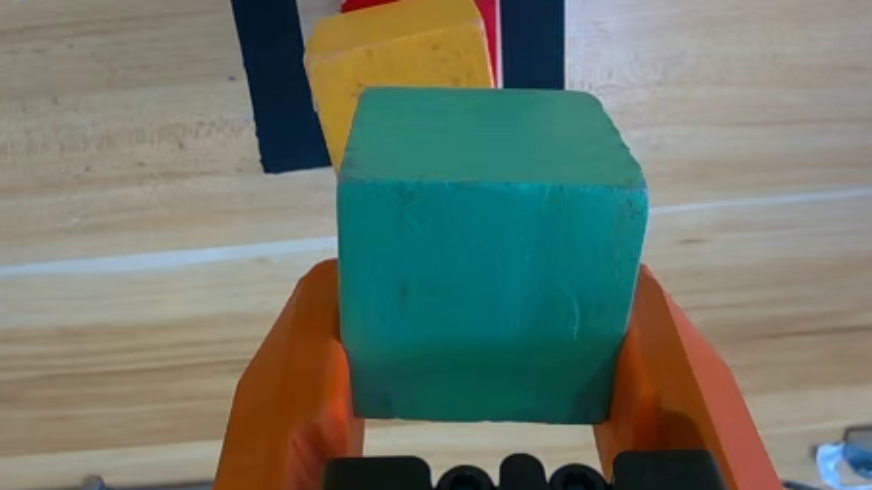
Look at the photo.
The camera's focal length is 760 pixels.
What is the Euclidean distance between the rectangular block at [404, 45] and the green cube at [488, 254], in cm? Roughly 7.3 centimetres in a straight line.
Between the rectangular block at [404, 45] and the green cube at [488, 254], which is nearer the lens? It looks like the green cube is nearer.
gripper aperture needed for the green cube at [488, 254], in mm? Around 40 millimetres, I'd say.
